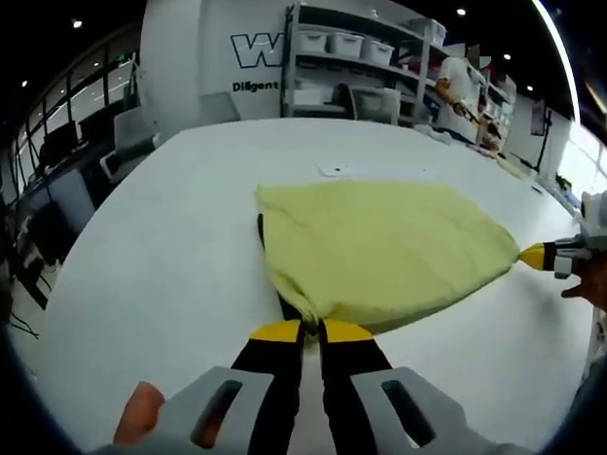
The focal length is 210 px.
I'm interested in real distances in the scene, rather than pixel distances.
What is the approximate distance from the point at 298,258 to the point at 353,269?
1.87 inches

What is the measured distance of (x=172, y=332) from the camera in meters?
0.12

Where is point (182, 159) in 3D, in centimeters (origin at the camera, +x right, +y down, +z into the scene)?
(-28.4, -15.7, 40.5)

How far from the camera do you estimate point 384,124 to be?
34.42 inches

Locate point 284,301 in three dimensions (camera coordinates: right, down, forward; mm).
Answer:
(-14, 56, 148)

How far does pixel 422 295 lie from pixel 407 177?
0.920 ft

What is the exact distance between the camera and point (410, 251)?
0.620ft

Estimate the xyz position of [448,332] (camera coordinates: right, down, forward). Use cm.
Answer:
(12.0, 8.8, 12.3)

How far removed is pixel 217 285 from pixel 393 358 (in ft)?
0.49

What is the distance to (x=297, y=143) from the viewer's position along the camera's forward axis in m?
0.48

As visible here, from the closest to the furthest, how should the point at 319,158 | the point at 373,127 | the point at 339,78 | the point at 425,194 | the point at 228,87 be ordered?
the point at 425,194 → the point at 319,158 → the point at 373,127 → the point at 228,87 → the point at 339,78

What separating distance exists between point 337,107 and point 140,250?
2010mm

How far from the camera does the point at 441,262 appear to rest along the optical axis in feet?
0.57

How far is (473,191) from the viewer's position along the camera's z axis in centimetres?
35.2

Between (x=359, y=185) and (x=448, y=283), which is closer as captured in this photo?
(x=448, y=283)

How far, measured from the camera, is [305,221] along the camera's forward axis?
0.22 m

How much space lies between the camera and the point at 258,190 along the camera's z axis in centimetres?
28.0

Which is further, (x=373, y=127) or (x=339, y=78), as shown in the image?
(x=339, y=78)

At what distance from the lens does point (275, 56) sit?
1730 mm

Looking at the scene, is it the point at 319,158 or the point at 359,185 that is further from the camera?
the point at 319,158

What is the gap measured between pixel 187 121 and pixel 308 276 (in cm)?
228.7

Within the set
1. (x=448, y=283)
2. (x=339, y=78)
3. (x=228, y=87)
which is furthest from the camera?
(x=339, y=78)

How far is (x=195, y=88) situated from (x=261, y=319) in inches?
90.41
